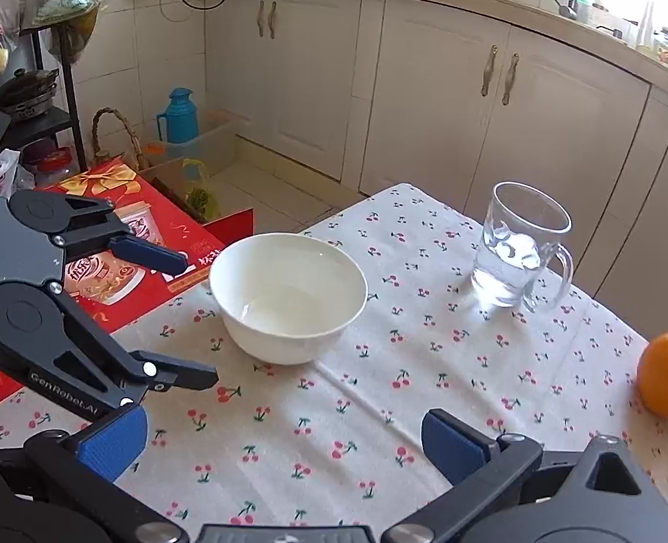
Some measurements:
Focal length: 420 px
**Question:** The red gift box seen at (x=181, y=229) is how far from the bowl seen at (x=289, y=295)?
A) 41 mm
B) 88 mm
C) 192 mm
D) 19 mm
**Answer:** C

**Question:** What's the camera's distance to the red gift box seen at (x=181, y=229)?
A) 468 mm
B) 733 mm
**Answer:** A

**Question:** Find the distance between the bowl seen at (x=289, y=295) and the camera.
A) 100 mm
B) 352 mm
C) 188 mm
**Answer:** B

